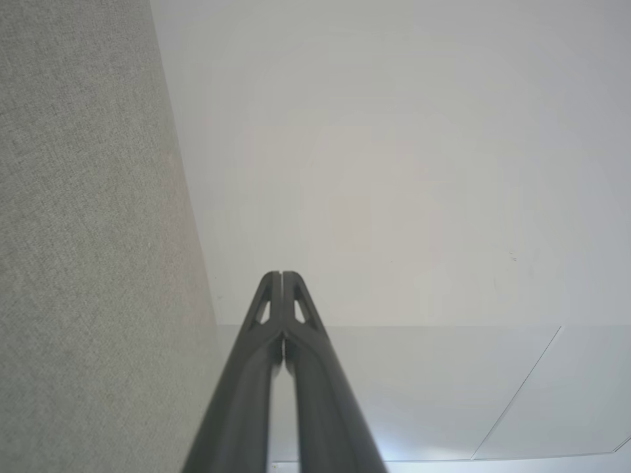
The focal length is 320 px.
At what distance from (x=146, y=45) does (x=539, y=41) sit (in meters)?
0.50

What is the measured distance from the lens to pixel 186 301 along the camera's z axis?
36.1 centimetres

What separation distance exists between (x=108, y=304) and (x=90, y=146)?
107mm

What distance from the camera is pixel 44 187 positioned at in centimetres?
15.5

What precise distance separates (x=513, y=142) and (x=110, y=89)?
1.791ft

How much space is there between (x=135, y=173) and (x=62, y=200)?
0.09 m

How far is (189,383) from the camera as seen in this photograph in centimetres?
35.9

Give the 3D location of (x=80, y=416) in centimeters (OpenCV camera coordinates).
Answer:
(-14.3, 11.0, 18.4)

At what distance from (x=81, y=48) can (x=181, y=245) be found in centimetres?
20.9

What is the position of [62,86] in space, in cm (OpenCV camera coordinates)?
(-14.4, -8.6, 16.6)

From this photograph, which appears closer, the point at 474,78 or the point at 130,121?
the point at 130,121

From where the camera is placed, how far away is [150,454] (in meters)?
0.27

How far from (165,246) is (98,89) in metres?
0.15

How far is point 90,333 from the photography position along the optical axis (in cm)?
19.2

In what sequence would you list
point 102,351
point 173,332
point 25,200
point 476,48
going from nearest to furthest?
point 25,200 < point 102,351 < point 173,332 < point 476,48

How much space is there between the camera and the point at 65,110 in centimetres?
16.9

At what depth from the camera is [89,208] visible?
0.19 metres

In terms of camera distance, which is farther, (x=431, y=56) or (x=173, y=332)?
(x=431, y=56)

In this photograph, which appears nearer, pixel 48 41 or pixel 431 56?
pixel 48 41

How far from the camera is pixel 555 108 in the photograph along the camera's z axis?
49.1 cm

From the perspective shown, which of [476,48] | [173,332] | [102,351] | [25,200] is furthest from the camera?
[476,48]

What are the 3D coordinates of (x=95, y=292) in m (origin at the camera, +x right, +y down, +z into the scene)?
(-0.142, 0.036, 0.197)

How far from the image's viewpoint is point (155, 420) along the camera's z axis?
0.905 ft
